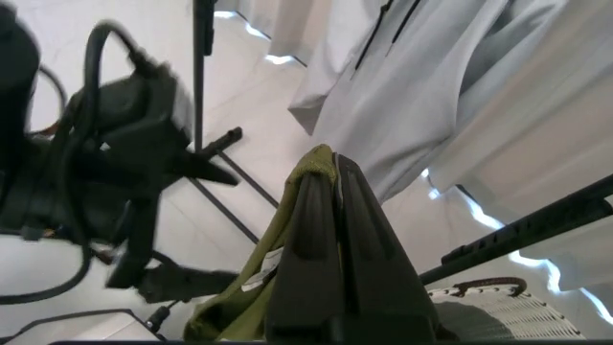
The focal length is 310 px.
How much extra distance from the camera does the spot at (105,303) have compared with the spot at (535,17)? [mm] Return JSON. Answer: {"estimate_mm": 572}
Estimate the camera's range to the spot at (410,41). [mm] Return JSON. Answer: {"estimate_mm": 316}
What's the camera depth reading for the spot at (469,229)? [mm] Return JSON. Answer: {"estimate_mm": 1244}
